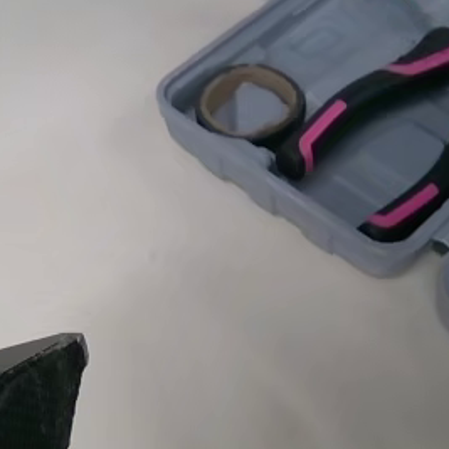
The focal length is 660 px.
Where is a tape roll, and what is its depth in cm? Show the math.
Pixel: (221, 91)
Edge pixels: (205, 87), (303, 119)
Size in the image = √((303 - 205)² + (119 - 87)²) = 103 px
Real size ≈ 4.2 cm
Depth = focal length × real size / size in the image = 660 × 4.2 / 103 = 26.9 cm
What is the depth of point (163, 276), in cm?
23.0
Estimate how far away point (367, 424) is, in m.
0.20
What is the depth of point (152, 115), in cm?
27.3
